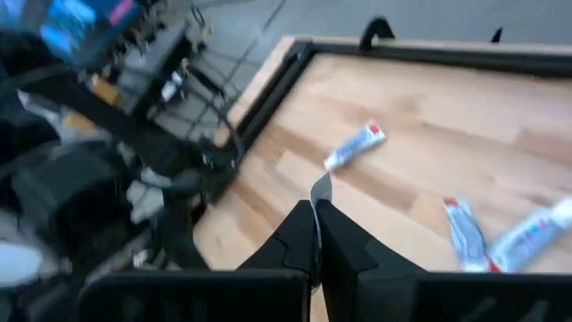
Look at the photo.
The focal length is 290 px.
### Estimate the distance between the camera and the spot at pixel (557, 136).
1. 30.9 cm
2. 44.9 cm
1.

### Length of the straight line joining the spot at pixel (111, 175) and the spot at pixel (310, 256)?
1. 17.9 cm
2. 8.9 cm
1.

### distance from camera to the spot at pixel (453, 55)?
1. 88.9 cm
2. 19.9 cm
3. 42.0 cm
3.

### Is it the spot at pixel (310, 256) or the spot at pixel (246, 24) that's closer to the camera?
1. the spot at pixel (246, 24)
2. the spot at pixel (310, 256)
2.

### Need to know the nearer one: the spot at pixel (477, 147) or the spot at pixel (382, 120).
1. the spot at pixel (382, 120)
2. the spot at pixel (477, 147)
2.

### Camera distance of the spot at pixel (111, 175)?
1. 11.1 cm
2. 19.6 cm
2.

